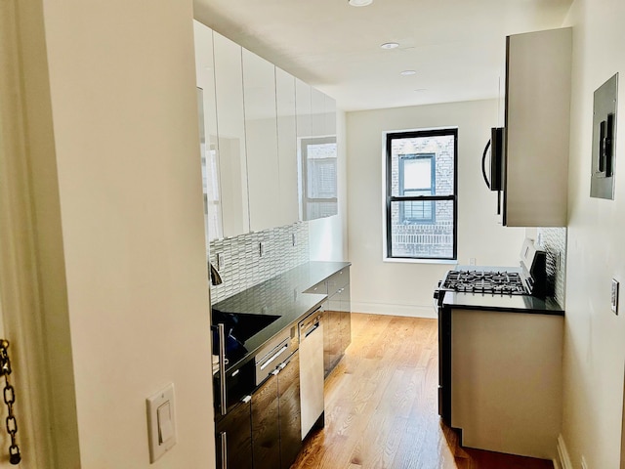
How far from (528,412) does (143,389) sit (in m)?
2.51

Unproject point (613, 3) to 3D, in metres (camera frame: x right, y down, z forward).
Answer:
(1.08, -0.83, 1.65)

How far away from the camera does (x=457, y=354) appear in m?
2.73

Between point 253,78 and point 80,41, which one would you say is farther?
point 253,78

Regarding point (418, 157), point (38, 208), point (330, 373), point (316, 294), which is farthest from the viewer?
point (418, 157)

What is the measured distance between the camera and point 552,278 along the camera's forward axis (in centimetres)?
293

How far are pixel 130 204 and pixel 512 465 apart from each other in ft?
8.84

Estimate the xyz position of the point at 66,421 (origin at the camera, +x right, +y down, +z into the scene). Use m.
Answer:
(-0.36, 0.27, 0.66)

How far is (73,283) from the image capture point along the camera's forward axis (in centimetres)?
65

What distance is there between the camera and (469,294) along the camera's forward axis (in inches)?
115

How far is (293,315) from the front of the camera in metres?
2.60

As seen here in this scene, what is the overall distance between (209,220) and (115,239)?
4.80 feet

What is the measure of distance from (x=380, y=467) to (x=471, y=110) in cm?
385

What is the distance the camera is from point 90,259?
0.68 metres

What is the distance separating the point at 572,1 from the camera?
94.9 inches

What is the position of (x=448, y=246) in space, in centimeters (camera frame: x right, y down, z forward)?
(160, 14, 540)

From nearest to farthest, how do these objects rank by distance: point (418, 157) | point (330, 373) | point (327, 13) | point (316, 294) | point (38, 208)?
point (38, 208) < point (327, 13) < point (316, 294) < point (330, 373) < point (418, 157)

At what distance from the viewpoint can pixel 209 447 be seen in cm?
103

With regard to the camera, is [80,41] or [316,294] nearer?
[80,41]

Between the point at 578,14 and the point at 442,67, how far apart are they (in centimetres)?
129

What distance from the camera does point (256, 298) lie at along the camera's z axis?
3.05m

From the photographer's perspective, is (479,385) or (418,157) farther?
(418,157)

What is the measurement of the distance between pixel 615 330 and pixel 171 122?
1563 millimetres
